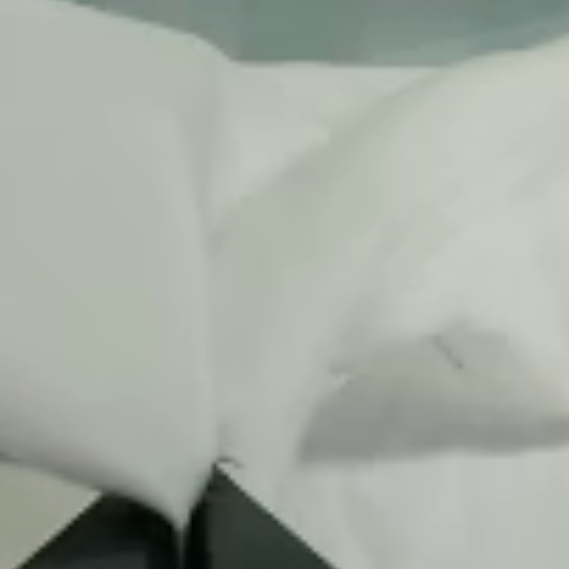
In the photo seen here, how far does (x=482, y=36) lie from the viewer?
1.208 ft

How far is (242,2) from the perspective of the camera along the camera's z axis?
1.040ft

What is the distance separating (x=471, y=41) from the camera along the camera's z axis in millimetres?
366

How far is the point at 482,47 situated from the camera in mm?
369

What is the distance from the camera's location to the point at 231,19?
12.40 inches

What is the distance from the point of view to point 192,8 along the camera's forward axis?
30.8 centimetres
